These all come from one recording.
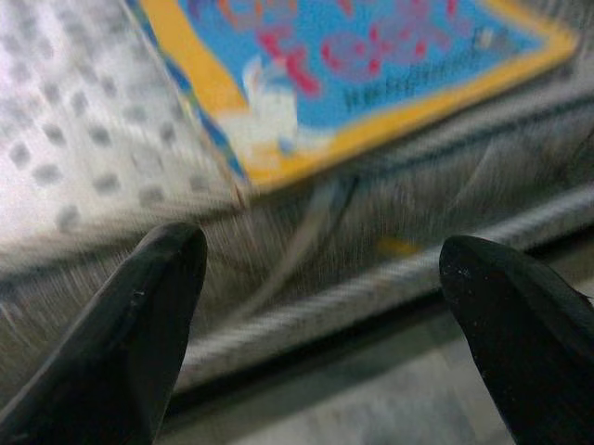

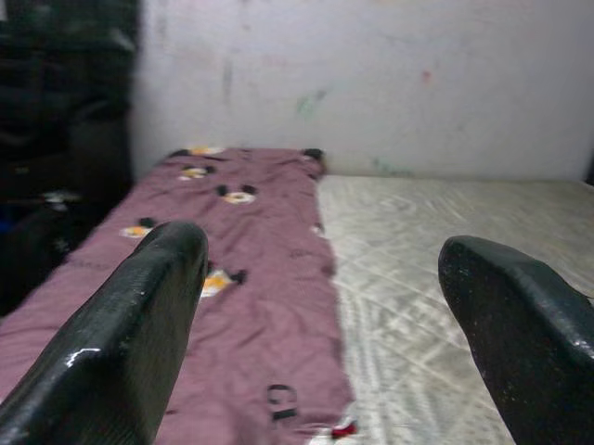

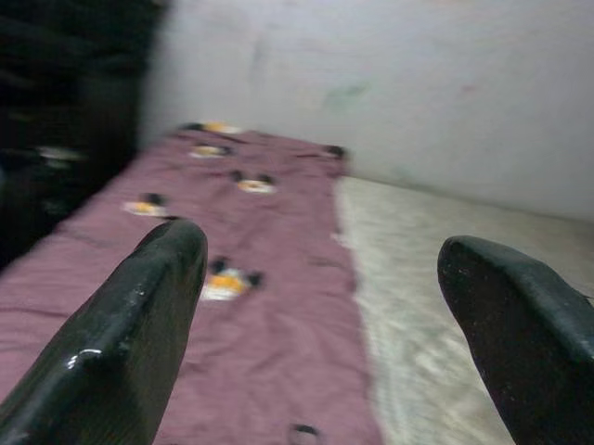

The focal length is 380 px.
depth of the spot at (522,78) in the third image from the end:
160 millimeters
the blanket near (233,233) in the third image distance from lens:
856 millimeters
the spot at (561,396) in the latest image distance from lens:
59 millimeters
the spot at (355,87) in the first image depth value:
148 millimeters
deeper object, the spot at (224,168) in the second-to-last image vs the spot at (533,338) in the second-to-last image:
the spot at (224,168) in the second-to-last image
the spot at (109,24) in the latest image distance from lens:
926 millimeters
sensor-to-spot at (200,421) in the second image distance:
416 millimeters
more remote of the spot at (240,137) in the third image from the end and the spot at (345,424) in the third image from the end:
the spot at (345,424) in the third image from the end
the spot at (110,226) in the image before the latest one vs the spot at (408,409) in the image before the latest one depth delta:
449 millimeters
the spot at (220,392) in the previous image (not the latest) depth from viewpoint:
538 millimeters
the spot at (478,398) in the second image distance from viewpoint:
566 millimeters
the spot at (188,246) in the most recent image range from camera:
88 millimeters
